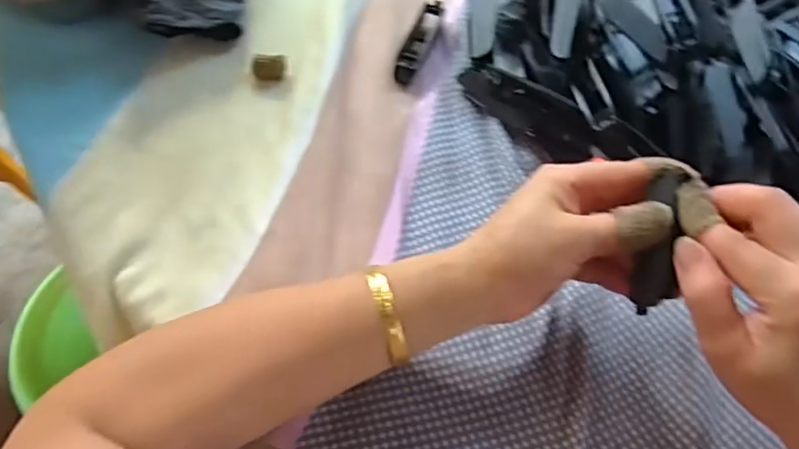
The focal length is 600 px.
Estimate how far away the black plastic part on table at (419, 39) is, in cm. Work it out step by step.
Edges: (442, 2), (396, 85)
True size ≈ 7.0 cm
Apparent size = √((442 - 396)² + (85 - 2)²) = 95 px
Distance from the camera = focal length · true size / apparent size = 600 · 7.0 / 95 = 44.2 cm
